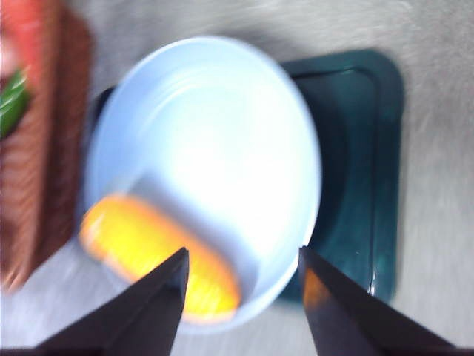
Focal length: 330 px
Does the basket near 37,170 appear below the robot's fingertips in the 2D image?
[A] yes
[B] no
B
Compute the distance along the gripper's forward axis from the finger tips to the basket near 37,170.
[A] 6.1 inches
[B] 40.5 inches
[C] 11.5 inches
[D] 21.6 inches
A
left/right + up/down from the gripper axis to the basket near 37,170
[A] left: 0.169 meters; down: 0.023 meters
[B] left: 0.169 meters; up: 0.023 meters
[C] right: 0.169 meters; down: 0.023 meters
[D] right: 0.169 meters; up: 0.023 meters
A
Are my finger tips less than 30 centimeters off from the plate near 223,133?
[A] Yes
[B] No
A
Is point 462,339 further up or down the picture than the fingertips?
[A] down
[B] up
A
